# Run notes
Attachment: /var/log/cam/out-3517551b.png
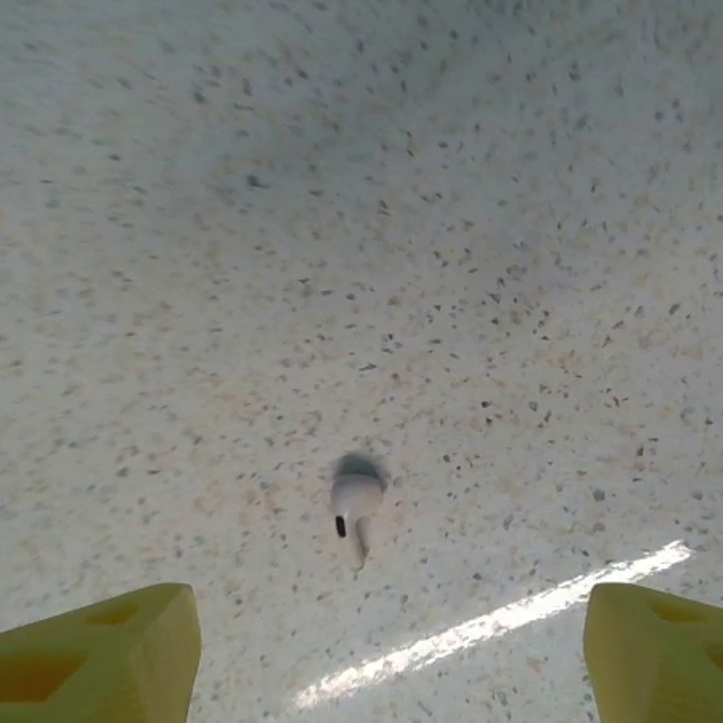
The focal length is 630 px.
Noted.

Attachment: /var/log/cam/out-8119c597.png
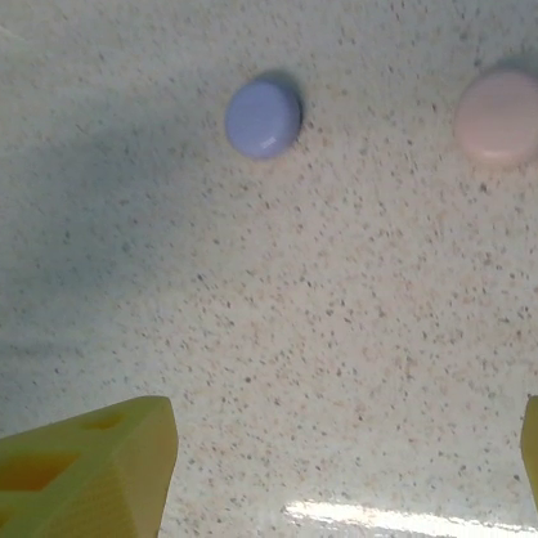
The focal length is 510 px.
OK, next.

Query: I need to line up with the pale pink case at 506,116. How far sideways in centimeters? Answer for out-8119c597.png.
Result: right by 7.7
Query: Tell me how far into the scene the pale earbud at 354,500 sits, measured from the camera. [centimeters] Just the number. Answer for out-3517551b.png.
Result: 19.7
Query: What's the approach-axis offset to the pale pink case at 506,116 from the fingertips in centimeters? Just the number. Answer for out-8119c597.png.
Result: 17.3
